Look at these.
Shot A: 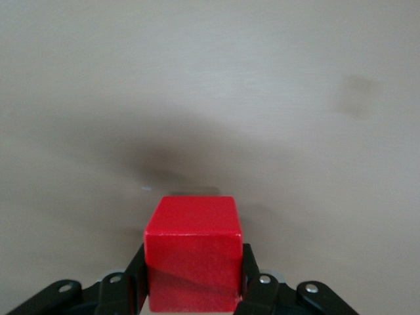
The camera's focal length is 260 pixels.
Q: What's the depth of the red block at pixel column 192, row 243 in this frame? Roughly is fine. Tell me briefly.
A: 12 centimeters or so.
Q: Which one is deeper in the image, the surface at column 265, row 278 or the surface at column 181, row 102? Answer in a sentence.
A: That would be the surface at column 181, row 102.
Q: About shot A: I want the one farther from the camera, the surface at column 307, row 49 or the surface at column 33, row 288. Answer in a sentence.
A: The more distant is the surface at column 33, row 288.
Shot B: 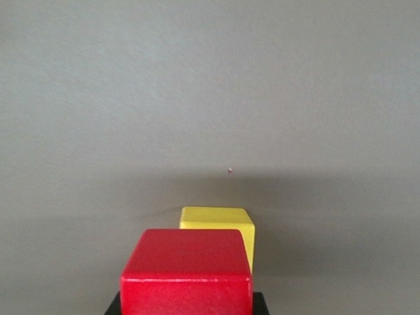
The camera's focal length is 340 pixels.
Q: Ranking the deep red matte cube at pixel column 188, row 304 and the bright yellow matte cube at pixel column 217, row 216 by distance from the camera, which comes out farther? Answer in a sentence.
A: The bright yellow matte cube is deeper.
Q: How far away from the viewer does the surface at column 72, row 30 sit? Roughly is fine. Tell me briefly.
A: 25 centimeters.
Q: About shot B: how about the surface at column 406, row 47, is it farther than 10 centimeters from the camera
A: Yes
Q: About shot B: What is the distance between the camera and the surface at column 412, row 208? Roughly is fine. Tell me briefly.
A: Close to 27 centimeters.
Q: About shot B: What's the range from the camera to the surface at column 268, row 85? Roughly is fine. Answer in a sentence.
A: The camera is 26 centimeters from the surface at column 268, row 85.
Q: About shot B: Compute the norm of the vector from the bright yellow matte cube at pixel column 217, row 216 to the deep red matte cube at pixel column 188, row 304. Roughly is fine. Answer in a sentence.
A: The distance is about 11 centimeters.
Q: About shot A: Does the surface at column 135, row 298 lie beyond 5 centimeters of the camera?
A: Yes
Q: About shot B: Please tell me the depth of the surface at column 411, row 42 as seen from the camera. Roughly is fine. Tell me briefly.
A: Maybe 26 centimeters.
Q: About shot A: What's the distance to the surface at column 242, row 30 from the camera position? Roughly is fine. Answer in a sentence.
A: I'd estimate 16 centimeters.
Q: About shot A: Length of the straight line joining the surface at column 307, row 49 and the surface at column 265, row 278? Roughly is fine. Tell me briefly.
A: ~14 centimeters
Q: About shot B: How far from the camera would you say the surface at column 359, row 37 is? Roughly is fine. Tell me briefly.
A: 26 centimeters or so.
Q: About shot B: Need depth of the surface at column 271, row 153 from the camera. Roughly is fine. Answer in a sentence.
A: It's 26 centimeters away.
